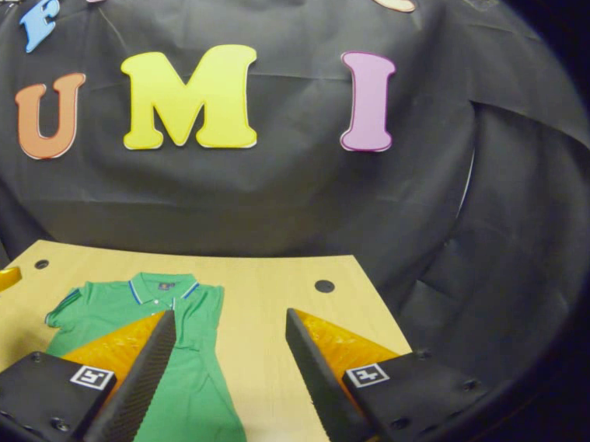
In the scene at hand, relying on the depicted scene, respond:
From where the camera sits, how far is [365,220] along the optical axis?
2.401 feet

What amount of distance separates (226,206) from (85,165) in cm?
43.2

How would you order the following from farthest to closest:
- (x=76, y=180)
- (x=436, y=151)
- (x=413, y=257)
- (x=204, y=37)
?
(x=413, y=257) > (x=436, y=151) > (x=76, y=180) > (x=204, y=37)

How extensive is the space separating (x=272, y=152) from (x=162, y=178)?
29.4 centimetres

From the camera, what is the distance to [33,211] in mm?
482

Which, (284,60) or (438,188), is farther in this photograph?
(438,188)

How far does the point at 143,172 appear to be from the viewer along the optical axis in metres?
0.549

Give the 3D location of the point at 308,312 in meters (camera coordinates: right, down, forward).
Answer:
(0.043, 0.238, 0.545)

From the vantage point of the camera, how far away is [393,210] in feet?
2.389

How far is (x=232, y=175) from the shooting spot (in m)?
0.602

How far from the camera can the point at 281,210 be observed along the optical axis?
675 millimetres

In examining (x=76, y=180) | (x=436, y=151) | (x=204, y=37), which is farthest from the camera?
(x=436, y=151)

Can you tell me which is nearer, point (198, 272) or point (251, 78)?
point (251, 78)

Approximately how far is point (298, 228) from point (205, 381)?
19.90 inches

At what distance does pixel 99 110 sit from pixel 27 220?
0.554m

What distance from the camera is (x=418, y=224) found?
761 millimetres

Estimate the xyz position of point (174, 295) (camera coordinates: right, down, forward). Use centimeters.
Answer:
(-27.3, 20.8, 51.8)

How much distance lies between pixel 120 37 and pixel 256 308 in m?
0.874

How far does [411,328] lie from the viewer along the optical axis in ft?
2.890

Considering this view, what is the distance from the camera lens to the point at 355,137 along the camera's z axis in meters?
0.601

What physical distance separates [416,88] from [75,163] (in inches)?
39.85

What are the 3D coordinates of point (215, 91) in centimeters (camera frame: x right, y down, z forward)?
(-17.1, -35.3, 49.9)

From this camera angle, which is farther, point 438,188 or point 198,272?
point 438,188
